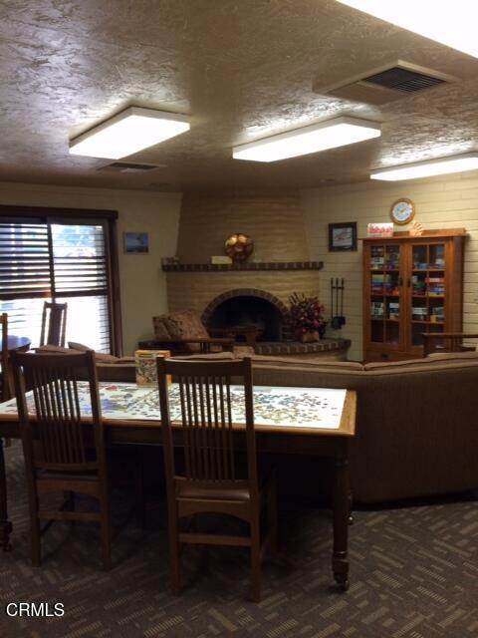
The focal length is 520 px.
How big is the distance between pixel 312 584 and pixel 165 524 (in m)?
0.94

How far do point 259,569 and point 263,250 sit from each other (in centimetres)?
494

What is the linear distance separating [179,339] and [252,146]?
2534 mm

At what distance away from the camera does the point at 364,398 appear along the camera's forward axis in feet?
9.36

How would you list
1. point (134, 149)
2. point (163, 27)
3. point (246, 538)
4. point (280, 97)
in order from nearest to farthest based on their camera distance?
1. point (163, 27)
2. point (246, 538)
3. point (280, 97)
4. point (134, 149)

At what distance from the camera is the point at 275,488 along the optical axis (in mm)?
2639

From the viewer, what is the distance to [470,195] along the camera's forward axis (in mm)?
5574

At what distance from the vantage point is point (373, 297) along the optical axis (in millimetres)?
6102

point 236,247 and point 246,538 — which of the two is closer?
point 246,538

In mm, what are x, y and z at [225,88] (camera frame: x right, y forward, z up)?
(-68, 2594, 1159)

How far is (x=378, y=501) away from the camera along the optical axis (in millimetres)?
3000

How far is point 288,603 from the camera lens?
2.23 meters

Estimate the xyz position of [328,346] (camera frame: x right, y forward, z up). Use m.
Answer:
(1.11, 6.45, -0.34)

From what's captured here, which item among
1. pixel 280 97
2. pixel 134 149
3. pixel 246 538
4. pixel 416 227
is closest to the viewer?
pixel 246 538

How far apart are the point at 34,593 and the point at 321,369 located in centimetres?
179

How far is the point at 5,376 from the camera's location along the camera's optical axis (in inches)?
171

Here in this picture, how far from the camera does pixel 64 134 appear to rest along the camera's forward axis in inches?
136

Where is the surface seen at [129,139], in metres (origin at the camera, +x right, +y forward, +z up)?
(-0.69, 3.27, 1.14)

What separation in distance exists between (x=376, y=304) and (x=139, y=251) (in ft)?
10.1

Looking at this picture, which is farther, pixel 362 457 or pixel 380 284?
pixel 380 284

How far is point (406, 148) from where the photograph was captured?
4.23m

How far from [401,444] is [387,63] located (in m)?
1.96

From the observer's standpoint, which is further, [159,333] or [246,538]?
[159,333]
